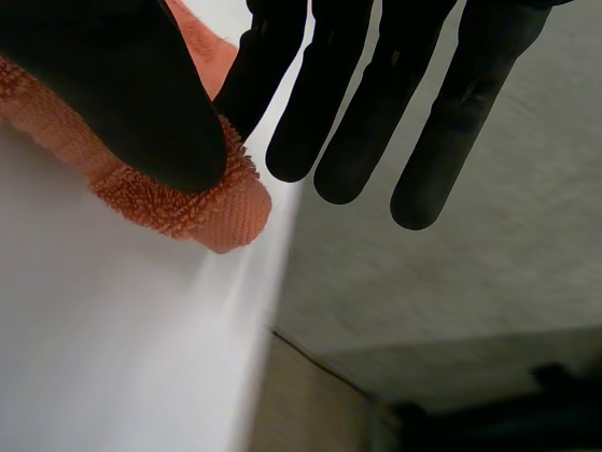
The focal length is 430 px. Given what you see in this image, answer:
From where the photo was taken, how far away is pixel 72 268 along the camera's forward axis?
14.4cm

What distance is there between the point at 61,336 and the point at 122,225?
0.05 meters

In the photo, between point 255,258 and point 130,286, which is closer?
point 130,286

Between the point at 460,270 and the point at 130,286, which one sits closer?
the point at 130,286

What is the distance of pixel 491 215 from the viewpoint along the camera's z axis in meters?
0.84

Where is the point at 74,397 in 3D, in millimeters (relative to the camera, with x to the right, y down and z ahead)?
(-69, 53, 128)

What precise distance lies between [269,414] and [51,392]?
117.4cm

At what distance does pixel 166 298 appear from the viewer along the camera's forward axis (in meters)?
0.17

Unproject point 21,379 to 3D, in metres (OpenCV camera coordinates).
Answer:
(-0.080, 0.044, 0.119)

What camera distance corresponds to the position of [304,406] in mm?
1303

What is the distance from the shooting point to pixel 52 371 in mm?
126

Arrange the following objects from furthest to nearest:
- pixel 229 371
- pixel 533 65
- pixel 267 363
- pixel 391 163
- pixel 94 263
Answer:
pixel 267 363, pixel 391 163, pixel 533 65, pixel 229 371, pixel 94 263

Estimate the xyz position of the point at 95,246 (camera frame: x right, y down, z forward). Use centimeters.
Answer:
(-7.6, 0.8, 15.4)

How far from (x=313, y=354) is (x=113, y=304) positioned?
48.77 inches

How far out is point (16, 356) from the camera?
4.73 inches

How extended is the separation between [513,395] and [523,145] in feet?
2.95

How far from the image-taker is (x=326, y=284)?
42.36 inches

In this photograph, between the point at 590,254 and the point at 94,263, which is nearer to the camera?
the point at 94,263

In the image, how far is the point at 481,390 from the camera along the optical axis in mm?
1305

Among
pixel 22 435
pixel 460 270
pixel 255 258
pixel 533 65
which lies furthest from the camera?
pixel 460 270

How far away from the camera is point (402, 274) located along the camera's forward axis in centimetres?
100.3

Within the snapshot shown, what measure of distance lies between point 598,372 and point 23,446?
1384 mm

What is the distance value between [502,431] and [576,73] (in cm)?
105.5
